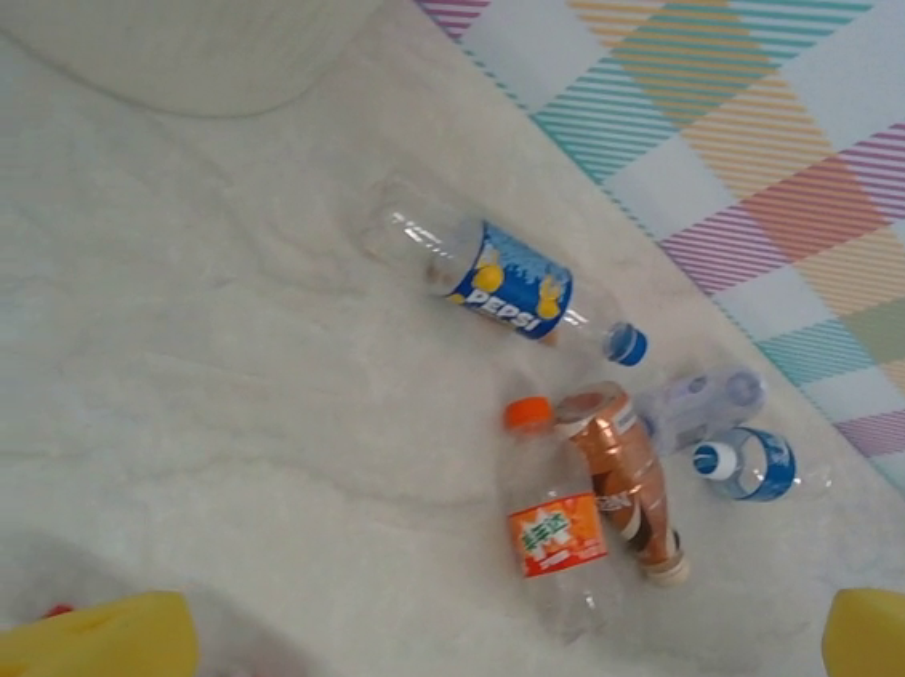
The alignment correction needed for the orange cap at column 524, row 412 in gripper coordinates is 1 inch to the right and 5 inches down.
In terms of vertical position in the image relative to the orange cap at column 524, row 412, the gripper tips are further down.
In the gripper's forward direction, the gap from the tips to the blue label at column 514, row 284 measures 13 inches.
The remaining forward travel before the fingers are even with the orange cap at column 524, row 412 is 12 inches.
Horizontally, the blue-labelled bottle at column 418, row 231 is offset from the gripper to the left.
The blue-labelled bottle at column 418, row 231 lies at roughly 15 inches from the camera.
